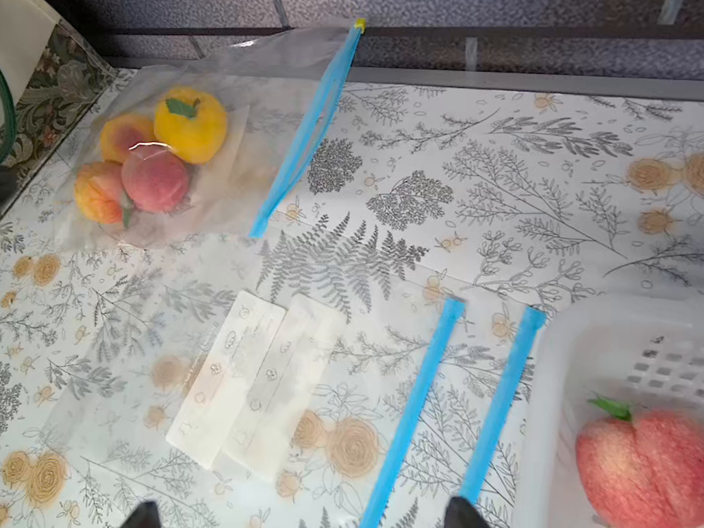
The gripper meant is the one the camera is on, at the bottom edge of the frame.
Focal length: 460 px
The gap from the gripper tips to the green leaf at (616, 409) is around 0.244m.
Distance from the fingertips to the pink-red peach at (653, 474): 0.234m.
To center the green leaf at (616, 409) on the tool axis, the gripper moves 0.178m right and 0.096m down.
